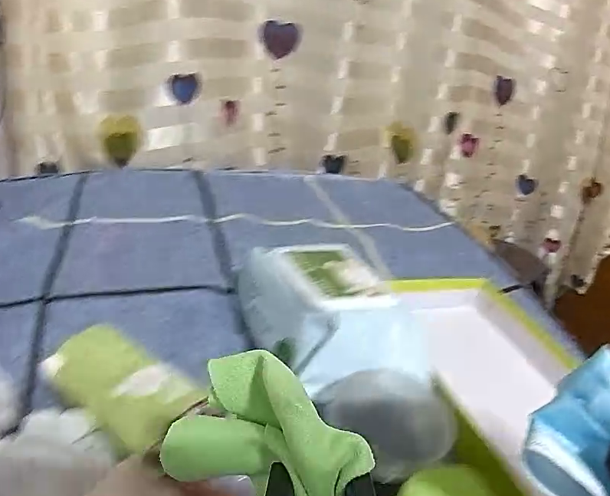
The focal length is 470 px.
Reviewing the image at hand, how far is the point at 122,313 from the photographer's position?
0.354 meters

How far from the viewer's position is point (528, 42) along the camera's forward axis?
0.807 metres

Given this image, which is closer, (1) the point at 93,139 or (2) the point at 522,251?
(1) the point at 93,139

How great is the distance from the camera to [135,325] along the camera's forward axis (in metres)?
0.343

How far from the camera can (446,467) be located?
0.205m

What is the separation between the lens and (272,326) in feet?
1.063

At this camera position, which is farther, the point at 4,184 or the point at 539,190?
the point at 539,190

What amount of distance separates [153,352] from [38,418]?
0.120 meters

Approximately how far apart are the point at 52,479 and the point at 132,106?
0.551 metres

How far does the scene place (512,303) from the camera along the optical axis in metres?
0.426

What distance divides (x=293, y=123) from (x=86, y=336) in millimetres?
585

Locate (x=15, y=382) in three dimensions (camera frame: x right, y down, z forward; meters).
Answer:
(-0.200, 0.081, 0.271)

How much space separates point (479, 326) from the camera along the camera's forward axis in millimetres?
439

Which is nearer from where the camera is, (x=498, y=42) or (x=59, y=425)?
(x=59, y=425)

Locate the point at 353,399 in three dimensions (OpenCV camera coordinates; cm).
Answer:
(2.6, 8.0, 24.0)

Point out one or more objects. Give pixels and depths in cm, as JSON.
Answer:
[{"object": "lime green cloth", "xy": [295, 427], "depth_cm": 11.8}, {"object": "cream striped curtain", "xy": [356, 21], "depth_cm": 66.9}, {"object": "blue tablecloth", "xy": [134, 274], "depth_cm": 40.7}, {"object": "soft pale-blue wipes pack", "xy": [318, 304], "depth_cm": 28.9}, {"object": "green rolled fabric", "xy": [119, 385], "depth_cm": 22.9}]

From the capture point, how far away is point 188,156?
673 millimetres

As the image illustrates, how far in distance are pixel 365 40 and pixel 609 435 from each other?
693 mm
